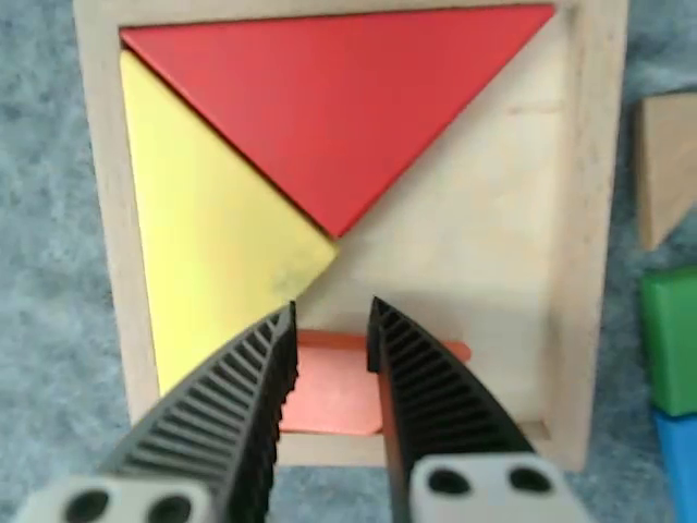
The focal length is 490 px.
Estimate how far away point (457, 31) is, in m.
0.11
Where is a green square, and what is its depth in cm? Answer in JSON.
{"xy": [669, 293], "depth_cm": 11.6}
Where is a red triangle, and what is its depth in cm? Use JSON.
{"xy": [332, 102], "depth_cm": 11.2}
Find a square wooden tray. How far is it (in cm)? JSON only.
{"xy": [492, 228], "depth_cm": 12.3}
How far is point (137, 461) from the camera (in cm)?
7.9
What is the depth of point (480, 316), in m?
0.13
